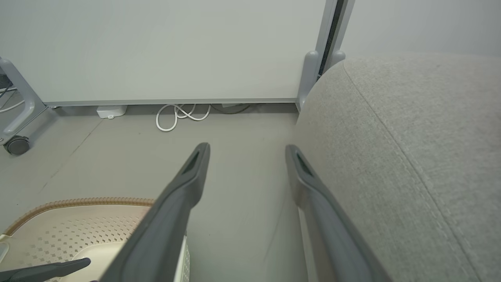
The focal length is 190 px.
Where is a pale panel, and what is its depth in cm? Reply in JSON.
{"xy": [164, 47], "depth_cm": 54.4}
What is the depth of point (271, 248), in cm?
41.1
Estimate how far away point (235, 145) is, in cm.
62.1
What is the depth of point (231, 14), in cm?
49.0
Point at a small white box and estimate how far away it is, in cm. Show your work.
Pixel: (111, 111)
Edge pixels: (97, 112), (125, 111)
Apparent size = √((125 - 97)² + (112 - 111)²) = 28 px
Real size ≈ 9.9 cm
Distance = focal length × real size / apparent size = 190 × 9.9 / 28 = 67.2 cm
